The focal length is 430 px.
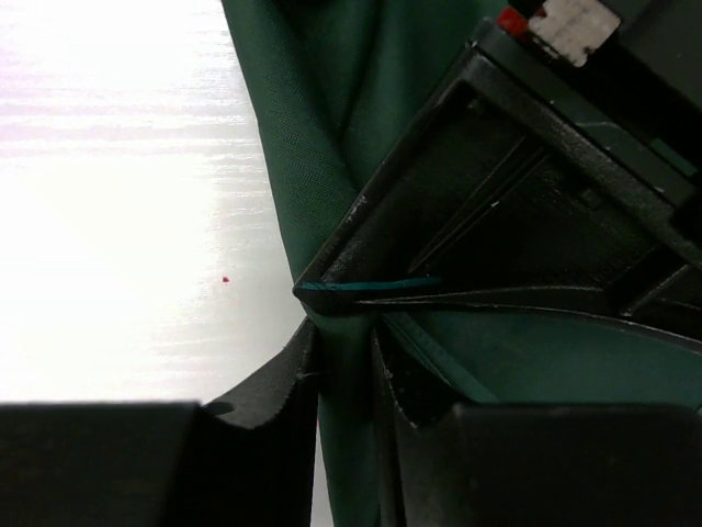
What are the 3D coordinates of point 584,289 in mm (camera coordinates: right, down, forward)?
(55, 6, 99)

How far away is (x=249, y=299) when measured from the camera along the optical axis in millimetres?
146

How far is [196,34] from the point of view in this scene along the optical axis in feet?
0.406

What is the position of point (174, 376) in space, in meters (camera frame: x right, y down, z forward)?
(-0.060, 0.039, 0.148)

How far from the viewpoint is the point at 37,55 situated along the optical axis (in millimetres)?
118

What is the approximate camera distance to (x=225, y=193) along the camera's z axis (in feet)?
0.446

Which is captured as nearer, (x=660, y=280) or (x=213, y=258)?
(x=660, y=280)

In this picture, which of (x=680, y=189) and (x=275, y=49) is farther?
(x=275, y=49)

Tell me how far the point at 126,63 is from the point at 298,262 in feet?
0.249

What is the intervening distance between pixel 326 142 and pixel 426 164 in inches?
1.75

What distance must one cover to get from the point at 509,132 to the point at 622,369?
0.136 meters

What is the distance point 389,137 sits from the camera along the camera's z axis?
0.439 ft

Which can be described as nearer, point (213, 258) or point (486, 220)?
point (486, 220)

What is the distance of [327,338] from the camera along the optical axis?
0.431 feet

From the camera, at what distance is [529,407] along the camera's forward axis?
1.32 inches

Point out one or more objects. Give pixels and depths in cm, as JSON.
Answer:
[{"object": "napkin", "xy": [297, 132], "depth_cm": 12.6}]

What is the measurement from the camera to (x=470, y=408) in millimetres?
39

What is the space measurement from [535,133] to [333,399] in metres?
0.099
